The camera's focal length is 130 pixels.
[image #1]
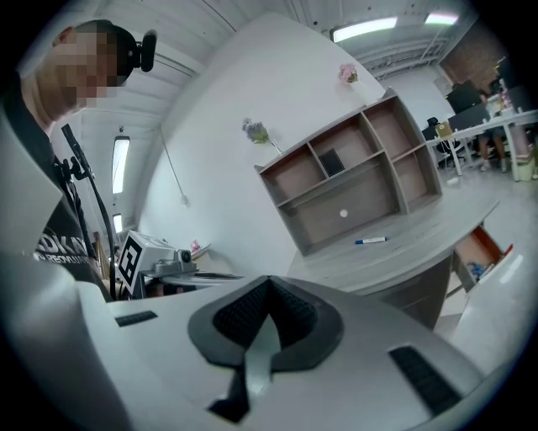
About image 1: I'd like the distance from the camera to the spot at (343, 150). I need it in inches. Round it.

The depth is 20 inches.

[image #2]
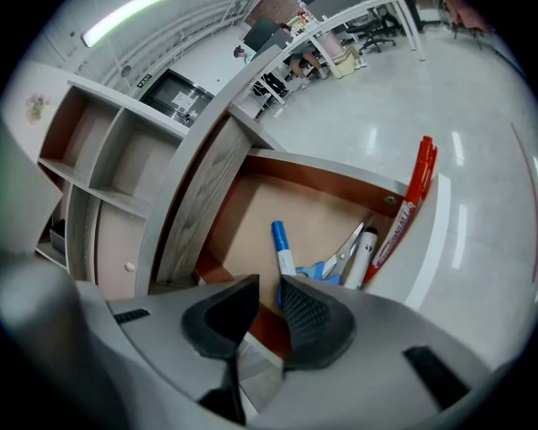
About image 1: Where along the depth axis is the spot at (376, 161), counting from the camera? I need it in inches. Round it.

I'd say 18 inches.

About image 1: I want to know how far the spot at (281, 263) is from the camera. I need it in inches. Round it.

It's 32 inches away.

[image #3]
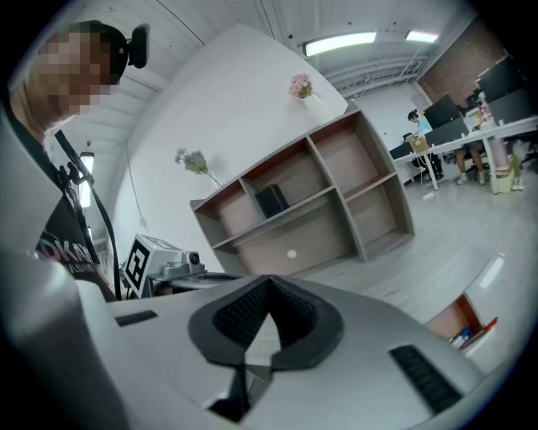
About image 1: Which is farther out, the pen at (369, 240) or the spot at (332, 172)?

That would be the spot at (332, 172).

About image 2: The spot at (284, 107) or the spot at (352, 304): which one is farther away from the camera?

The spot at (284, 107) is further away.

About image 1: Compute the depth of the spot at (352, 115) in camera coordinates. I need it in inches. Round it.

About 16 inches from the camera.

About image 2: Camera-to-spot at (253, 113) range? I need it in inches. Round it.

Maybe 84 inches.

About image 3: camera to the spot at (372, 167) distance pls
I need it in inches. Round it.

It's about 16 inches away.

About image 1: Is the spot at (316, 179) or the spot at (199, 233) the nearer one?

The closer one is the spot at (316, 179).

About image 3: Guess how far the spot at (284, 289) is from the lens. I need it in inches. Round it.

Looks like 3 inches.

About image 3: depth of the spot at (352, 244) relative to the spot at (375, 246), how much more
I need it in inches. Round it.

Roughly 3 inches.

